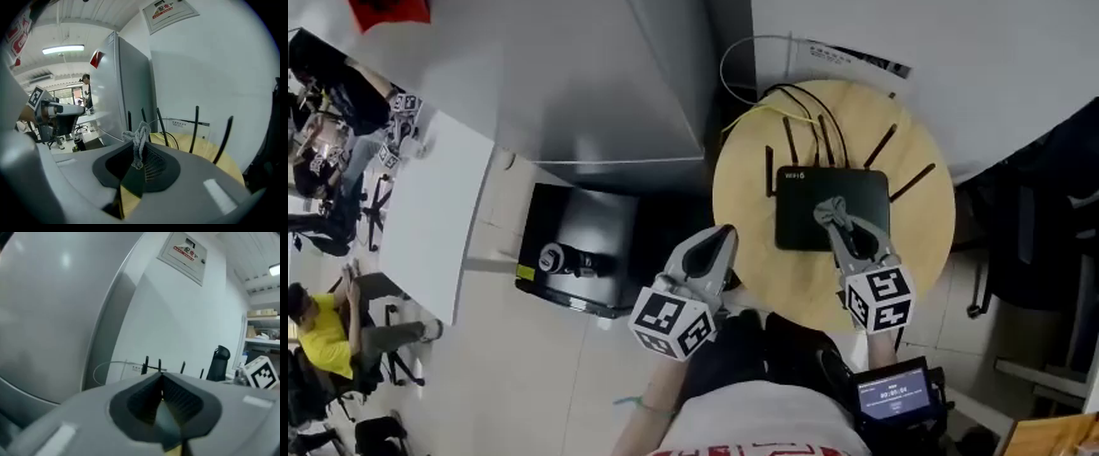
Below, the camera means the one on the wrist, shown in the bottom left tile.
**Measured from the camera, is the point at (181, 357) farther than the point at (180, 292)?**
yes

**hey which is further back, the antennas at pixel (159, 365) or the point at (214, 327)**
the point at (214, 327)

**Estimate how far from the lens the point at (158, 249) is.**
47.0 centimetres

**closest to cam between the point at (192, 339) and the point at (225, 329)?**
the point at (192, 339)

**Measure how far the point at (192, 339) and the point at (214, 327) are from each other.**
30.6 centimetres

